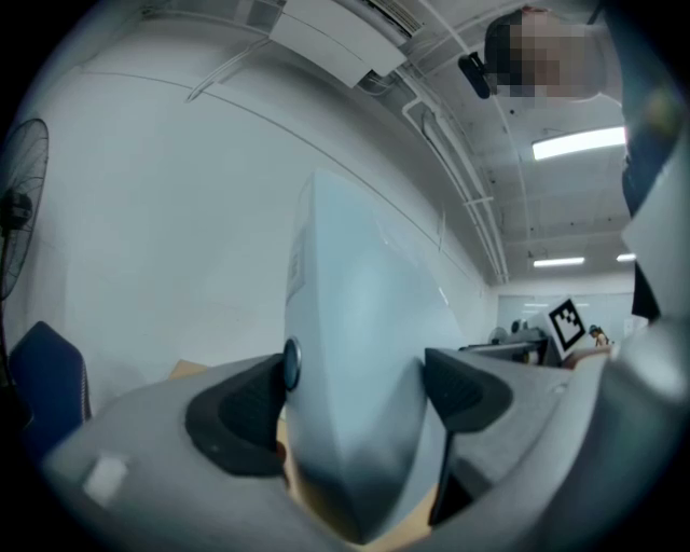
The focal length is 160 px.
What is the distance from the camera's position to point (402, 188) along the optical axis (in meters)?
1.61

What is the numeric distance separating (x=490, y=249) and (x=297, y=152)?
3407mm

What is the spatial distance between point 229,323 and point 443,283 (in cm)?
234.3

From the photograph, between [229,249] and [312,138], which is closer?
[229,249]

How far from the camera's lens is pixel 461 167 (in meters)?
1.47

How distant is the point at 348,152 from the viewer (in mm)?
1183

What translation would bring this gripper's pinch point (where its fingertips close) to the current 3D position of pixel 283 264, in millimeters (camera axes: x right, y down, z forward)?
(-386, -107, 760)

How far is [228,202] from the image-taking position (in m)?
0.69

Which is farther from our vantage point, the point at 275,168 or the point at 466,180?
the point at 466,180

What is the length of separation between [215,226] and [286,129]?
32.42 inches

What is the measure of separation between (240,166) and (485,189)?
265.2 centimetres

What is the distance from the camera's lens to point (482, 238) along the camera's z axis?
7.771ft

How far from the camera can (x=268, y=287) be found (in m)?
0.82

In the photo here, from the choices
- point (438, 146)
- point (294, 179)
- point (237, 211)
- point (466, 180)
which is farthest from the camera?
point (466, 180)

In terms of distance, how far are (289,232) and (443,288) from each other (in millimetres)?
2046

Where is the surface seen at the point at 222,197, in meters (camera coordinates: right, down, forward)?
(-0.667, -0.399, 0.675)

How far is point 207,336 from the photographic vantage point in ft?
2.02

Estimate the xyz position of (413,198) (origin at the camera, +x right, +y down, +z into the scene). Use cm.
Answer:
(73.2, -88.0, 173.2)

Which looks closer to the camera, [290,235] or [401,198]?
[290,235]

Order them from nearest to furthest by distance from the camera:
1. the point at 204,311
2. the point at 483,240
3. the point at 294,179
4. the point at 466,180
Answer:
the point at 204,311
the point at 294,179
the point at 466,180
the point at 483,240

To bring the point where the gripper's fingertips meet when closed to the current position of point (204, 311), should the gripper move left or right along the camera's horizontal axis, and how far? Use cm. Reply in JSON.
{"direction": "left", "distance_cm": 71.3}

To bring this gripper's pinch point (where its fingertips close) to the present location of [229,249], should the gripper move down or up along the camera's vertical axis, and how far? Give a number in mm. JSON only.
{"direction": "up", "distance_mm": 178}

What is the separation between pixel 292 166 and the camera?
905 millimetres

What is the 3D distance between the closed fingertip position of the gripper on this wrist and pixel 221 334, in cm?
88.6

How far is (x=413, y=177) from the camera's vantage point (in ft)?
5.86

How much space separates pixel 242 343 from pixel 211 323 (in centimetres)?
18.1

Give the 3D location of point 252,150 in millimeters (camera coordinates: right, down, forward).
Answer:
(-586, -744, 750)
